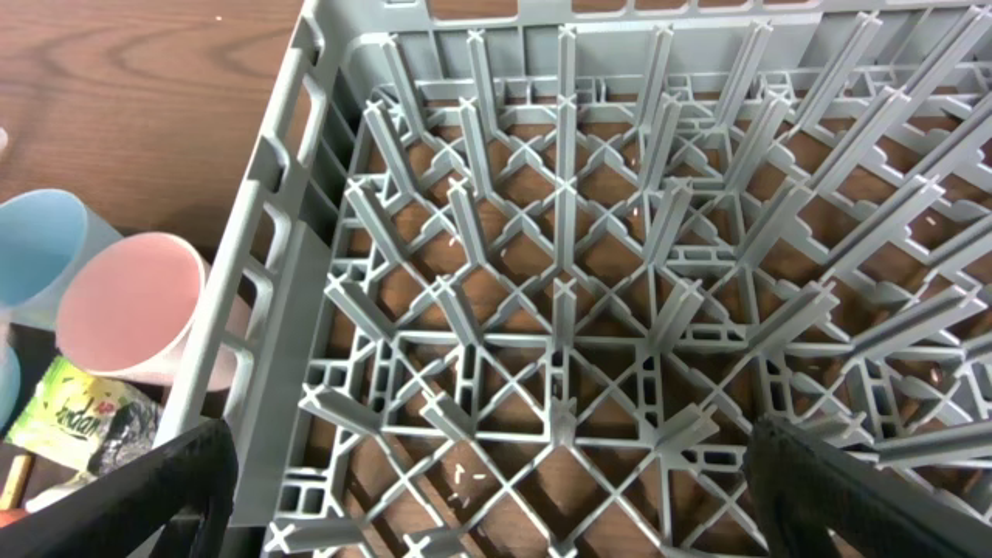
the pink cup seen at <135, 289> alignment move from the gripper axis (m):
0.182 to the left, then 0.040 down
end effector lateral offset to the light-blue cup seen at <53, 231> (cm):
26.3 to the left
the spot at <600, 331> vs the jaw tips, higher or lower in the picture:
higher
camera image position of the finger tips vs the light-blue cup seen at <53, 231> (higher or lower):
lower
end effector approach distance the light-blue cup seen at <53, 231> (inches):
8.2
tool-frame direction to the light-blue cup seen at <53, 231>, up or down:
down
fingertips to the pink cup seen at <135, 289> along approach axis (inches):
6.1
